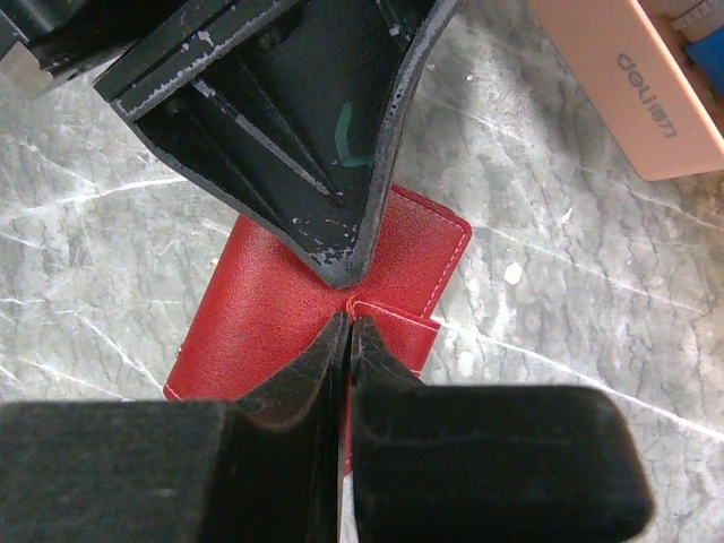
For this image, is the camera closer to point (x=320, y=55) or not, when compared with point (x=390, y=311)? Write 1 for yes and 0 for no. 1
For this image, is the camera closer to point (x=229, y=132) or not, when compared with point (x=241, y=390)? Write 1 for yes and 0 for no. 1
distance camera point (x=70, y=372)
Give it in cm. 17
